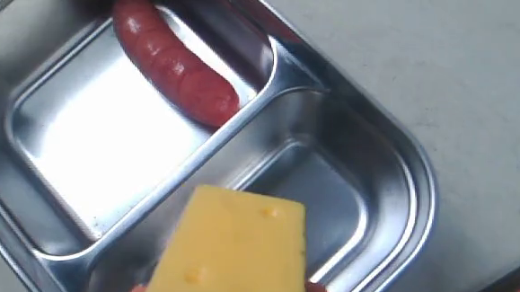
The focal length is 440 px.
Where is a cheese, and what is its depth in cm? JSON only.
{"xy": [233, 261], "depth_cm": 9.8}
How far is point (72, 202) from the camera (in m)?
0.24
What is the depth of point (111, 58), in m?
0.26
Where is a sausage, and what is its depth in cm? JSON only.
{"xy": [174, 63], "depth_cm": 22.2}
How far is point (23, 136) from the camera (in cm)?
25.3
